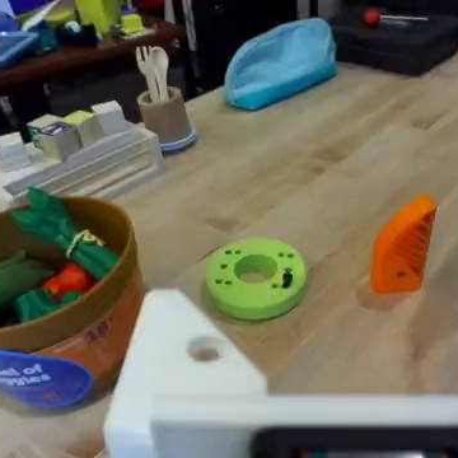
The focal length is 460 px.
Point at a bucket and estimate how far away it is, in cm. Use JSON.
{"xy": [47, 360], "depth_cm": 28.5}
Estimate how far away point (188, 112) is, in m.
0.72
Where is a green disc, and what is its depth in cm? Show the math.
Location: (257, 269)
Edges: (205, 279), (305, 279)
Apparent span = 305 - 205 = 100 px
Real span ≈ 8.6 cm
Distance from the camera = focal length · real span / apparent span = 460 · 8.6 / 100 = 39.6 cm
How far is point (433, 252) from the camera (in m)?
0.43
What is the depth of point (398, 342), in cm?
35.5
